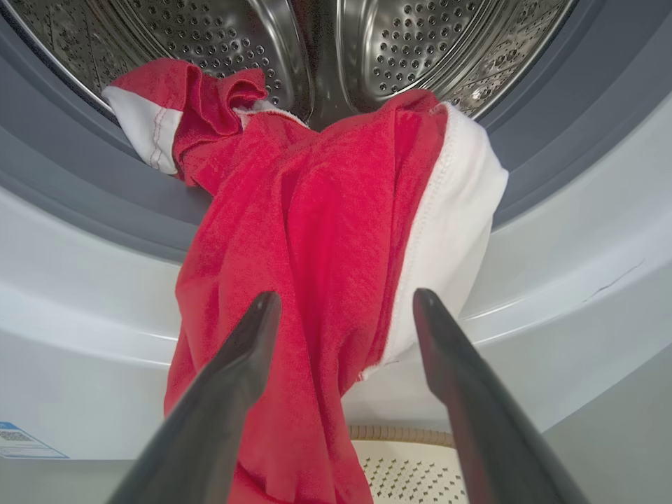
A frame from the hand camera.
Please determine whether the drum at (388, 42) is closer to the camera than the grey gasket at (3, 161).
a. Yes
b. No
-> b
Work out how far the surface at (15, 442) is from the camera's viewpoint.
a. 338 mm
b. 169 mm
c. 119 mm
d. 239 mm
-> a
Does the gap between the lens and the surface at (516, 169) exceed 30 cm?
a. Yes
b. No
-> b
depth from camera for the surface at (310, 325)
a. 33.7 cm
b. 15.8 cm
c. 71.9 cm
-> b
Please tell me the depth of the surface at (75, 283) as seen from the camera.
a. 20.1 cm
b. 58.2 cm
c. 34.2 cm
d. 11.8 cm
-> a
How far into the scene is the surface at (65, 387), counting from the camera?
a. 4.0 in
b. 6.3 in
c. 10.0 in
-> c
